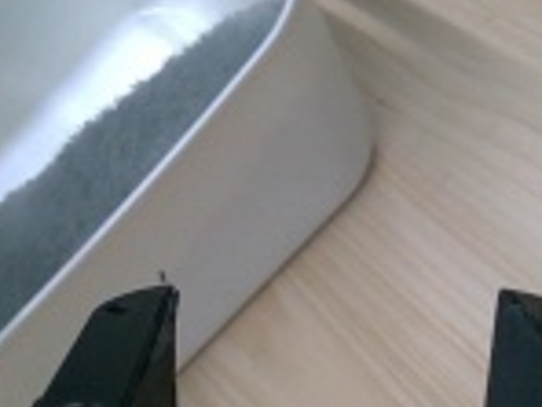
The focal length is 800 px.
(1) What distance separates point (452, 122) from the bin at (247, 126)? Roughly is fine.
Solution: 10 cm
(2) What distance separates point (287, 203) from point (239, 56)? Roughly is fine.
Solution: 6 cm
(3) What distance separates point (298, 93) from point (280, 251)? Roughly is fine.
Solution: 7 cm
(4) What distance separates point (269, 144) from point (375, 210)? Roughly is fine.
Solution: 7 cm
(5) What depth does the camera see the bin at (247, 126) at? Roughly is fine.
Solution: Approximately 24 cm.
(6) Tell me how far into the scene point (239, 56) sits, measured from the camera. Roughly is fine.
Solution: It's about 29 cm away.
